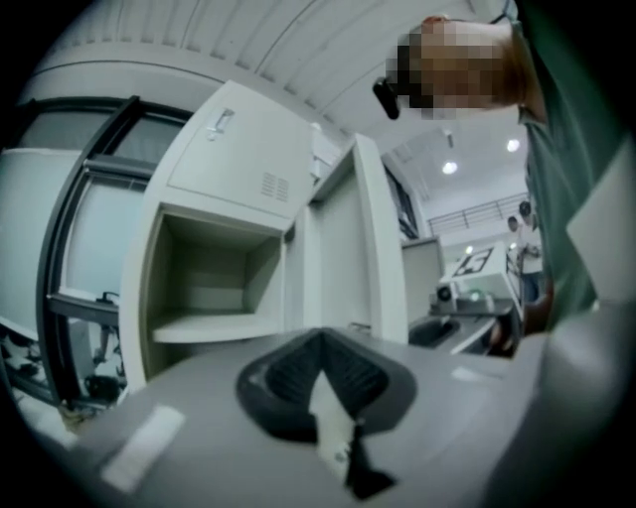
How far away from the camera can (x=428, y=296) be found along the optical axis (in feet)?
1.17

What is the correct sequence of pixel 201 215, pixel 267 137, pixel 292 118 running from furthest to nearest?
1. pixel 292 118
2. pixel 267 137
3. pixel 201 215

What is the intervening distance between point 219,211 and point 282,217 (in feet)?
0.44

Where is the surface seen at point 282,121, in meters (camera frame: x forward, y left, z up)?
(0.398, 0.124, 0.450)

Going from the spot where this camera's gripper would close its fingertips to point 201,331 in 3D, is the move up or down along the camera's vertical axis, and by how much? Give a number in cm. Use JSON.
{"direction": "down", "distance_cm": 6.7}

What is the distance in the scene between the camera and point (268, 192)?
0.32 meters

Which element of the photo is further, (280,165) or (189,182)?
(280,165)

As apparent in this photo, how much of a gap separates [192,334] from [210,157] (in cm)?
33.4

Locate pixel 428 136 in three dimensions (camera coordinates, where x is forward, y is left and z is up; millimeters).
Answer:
(3083, -3152, 3444)

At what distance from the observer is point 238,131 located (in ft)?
0.94

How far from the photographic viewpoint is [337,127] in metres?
1.28

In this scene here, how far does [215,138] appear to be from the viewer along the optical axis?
0.25 meters

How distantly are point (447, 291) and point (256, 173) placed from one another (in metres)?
0.42

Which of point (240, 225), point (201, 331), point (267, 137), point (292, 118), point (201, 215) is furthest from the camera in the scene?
point (292, 118)

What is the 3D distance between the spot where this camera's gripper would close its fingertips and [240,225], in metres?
0.26

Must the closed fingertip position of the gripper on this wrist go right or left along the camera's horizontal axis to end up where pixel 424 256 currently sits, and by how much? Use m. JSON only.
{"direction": "right", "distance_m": 0.293}

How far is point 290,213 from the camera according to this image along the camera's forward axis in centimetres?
34.6

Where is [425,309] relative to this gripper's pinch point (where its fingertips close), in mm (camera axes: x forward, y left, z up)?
(243, -286, -97)

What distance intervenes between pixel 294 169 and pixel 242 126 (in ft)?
0.61

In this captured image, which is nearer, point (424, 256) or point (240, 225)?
point (240, 225)

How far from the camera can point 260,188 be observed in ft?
1.01

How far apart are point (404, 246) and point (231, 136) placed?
560 millimetres

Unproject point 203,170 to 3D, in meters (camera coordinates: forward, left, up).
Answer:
(0.227, 0.228, 0.167)

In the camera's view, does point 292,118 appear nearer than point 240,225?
No

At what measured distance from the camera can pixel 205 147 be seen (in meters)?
0.23

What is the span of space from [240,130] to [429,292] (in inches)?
26.10

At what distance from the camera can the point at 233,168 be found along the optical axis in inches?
10.62
